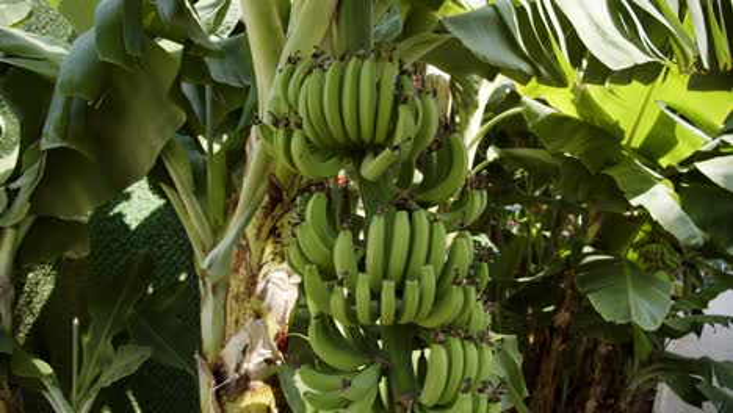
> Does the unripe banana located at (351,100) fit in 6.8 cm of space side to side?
yes
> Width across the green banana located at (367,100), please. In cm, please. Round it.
about 3 cm
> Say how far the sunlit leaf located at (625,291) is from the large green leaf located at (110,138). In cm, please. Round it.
about 139 cm
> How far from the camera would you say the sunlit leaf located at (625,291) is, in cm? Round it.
about 302 cm
